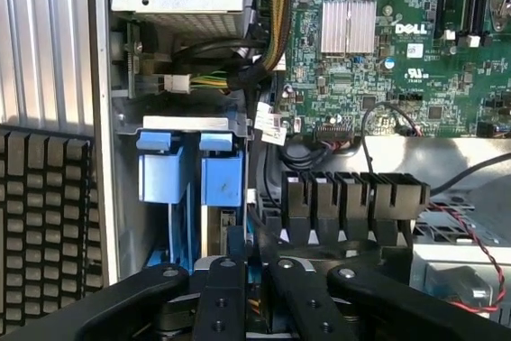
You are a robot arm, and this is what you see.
Query: How far does the camera sit from the silver heatsink at [347, 27]? [inches]
Result: 11.6
Query: How much is the width of the silver heatsink at [347, 27]? [inches]
Result: 1.7
Query: Find the distance between the motherboard and the camera. [inches]
Result: 11.9
Query: Can you estimate how far the motherboard at [386, 29] is from the silver heatsink at [347, 27]? [inches]
Result: 1.4
